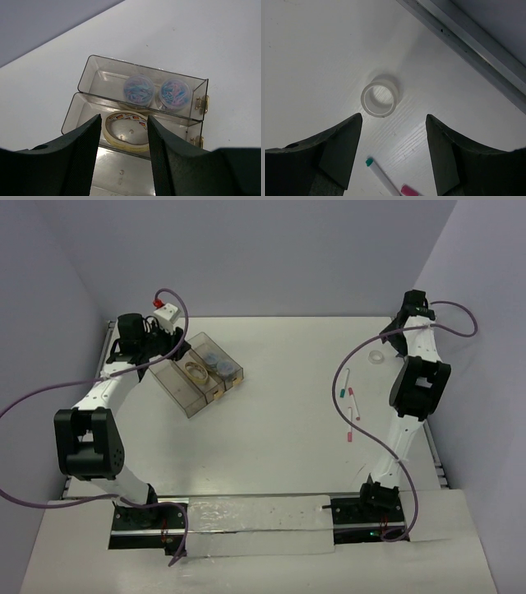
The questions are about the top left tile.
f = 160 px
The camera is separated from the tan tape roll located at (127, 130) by 321mm.
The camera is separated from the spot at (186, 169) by 50mm.
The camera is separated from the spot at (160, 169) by 86mm.
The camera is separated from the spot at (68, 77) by 355mm.
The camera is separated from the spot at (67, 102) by 340mm.
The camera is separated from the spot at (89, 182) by 112mm.
